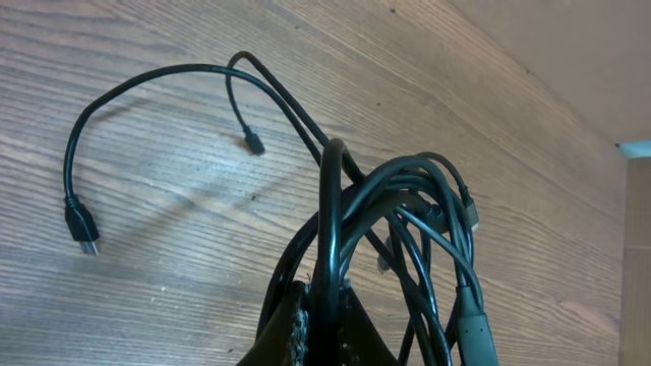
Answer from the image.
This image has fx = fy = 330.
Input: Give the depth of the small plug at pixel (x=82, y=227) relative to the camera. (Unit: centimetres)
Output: Approximately 24.8 centimetres
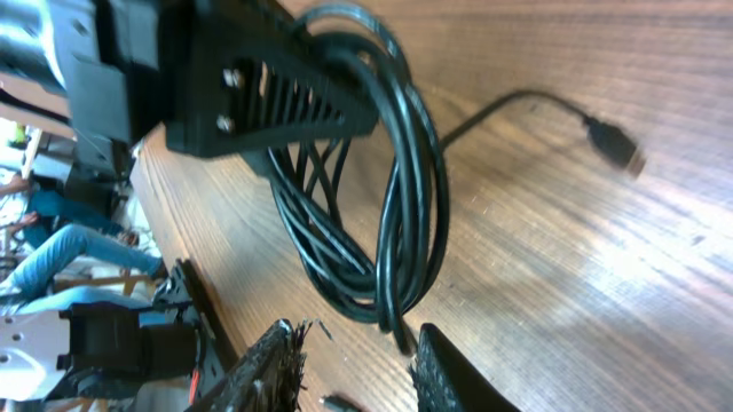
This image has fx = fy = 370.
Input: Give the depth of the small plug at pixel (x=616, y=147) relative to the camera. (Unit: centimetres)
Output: Approximately 22.4 centimetres
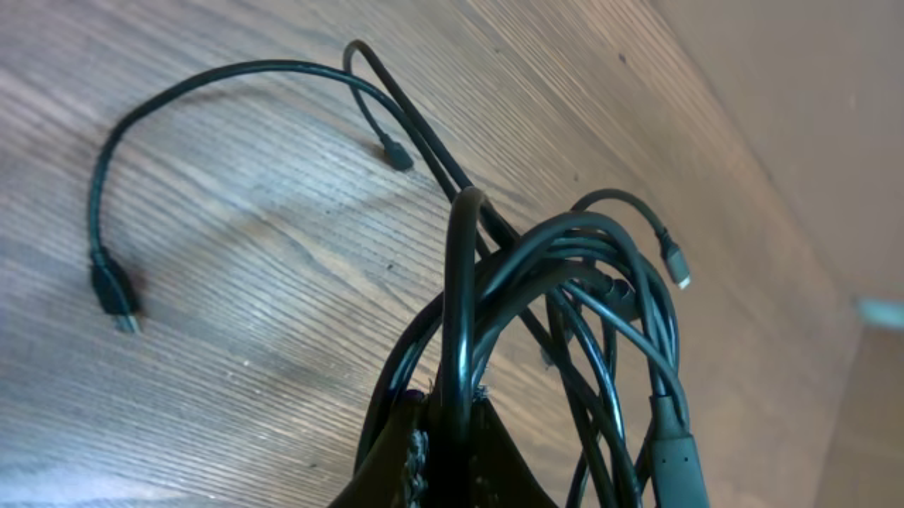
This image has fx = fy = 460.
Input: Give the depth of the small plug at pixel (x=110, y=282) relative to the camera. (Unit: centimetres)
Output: Approximately 23.6 centimetres
